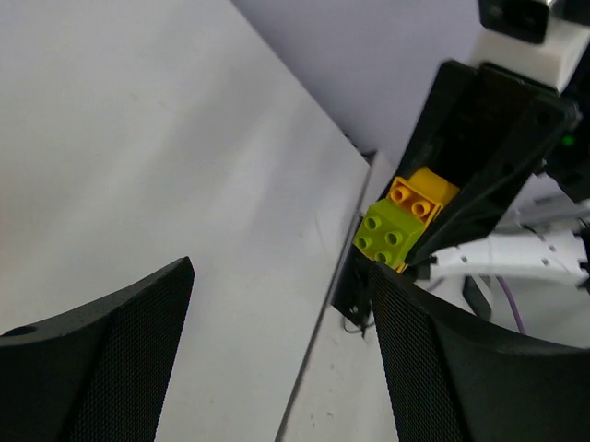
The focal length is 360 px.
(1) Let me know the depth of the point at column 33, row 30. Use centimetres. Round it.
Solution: Approximately 39 centimetres.
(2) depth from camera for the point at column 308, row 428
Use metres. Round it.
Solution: The point at column 308, row 428 sits about 0.50 metres away.
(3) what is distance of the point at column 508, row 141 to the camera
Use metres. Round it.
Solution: Looks like 0.21 metres.
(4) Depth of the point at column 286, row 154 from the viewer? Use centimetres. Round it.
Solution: About 61 centimetres from the camera.
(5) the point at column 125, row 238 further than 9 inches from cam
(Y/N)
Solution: Y.
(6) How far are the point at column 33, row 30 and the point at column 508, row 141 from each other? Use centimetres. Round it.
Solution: The distance is about 47 centimetres.
